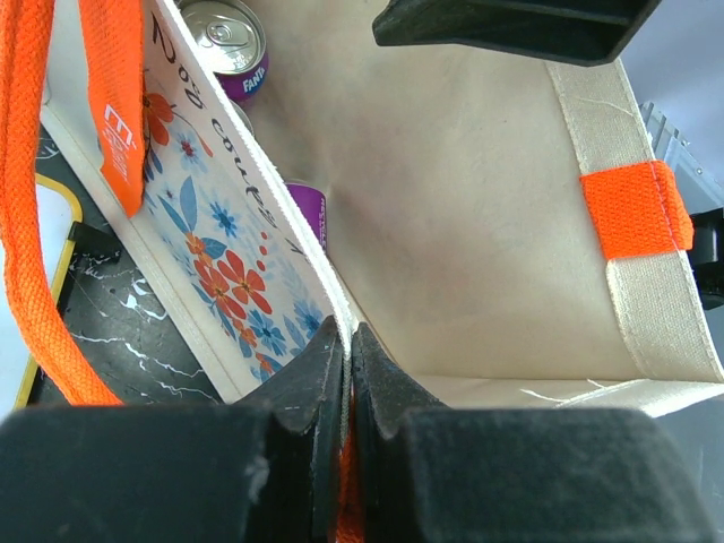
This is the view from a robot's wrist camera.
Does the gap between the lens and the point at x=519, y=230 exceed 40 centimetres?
No
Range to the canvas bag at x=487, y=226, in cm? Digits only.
23.2
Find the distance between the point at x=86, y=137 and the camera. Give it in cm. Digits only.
30.2
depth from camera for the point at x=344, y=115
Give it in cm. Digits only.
29.3
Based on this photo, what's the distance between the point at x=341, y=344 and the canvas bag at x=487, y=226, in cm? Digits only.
14.2
